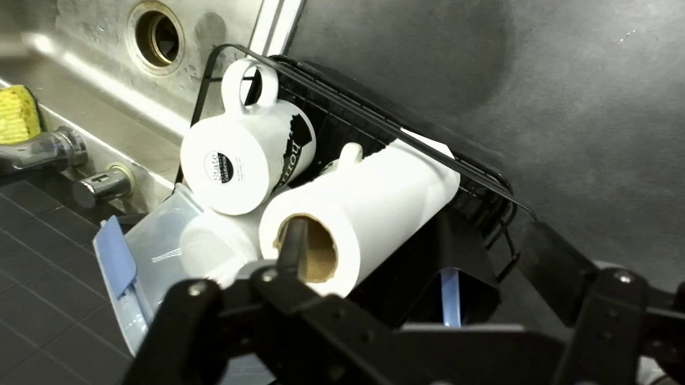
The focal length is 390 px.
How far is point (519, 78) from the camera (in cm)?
37.5
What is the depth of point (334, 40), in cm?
42.0
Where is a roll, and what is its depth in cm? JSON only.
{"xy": [367, 203], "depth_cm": 21.4}
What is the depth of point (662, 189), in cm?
36.9
